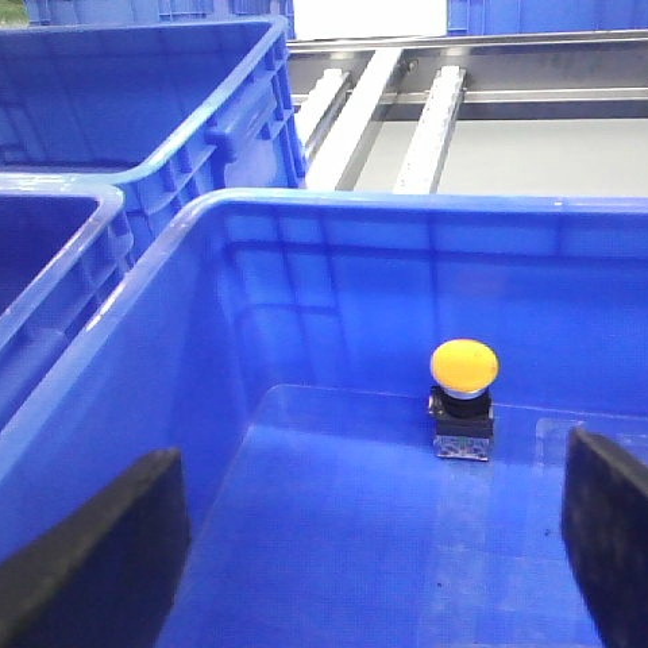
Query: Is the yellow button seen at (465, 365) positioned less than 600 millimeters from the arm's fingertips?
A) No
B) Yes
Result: B)
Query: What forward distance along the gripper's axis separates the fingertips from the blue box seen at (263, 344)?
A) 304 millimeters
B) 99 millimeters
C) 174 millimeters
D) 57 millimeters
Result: A)
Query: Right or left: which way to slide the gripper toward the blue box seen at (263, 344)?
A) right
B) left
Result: B)
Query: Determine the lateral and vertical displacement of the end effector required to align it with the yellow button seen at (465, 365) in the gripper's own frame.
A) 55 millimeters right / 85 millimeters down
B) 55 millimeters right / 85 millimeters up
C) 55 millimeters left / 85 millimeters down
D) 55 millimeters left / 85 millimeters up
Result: A)
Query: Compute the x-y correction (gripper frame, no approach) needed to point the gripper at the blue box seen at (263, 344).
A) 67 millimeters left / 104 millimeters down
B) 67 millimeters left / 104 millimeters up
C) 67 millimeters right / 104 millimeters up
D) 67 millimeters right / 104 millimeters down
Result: A)
